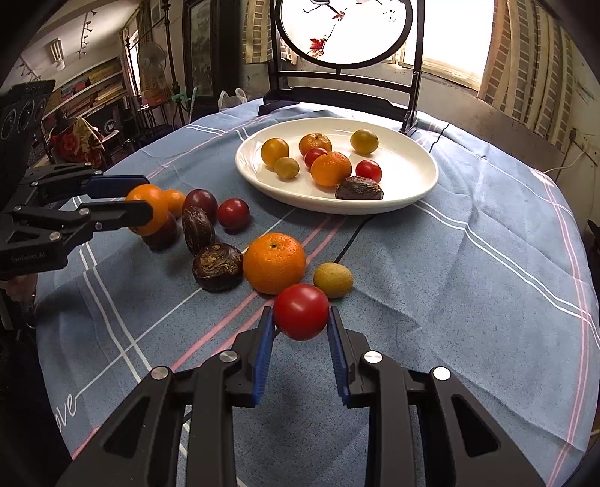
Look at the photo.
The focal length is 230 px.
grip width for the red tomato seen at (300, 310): 1.1 in
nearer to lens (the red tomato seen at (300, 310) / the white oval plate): the red tomato
